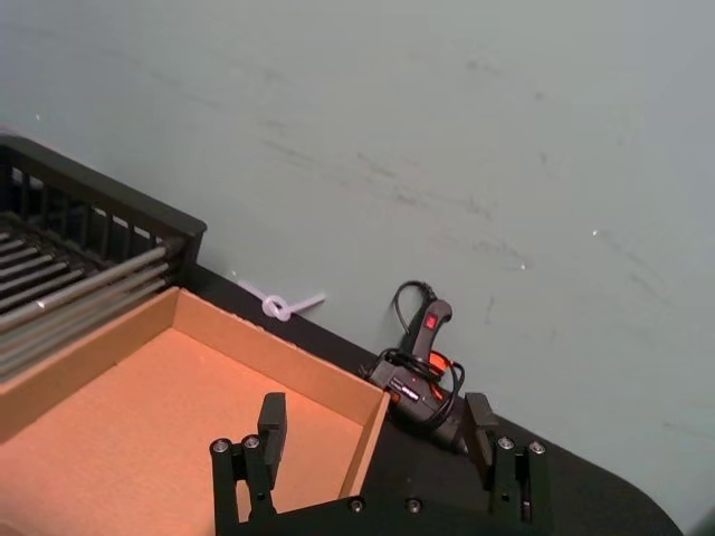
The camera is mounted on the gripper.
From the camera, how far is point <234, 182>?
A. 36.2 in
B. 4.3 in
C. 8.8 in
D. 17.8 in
D
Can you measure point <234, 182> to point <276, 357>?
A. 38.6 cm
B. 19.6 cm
B
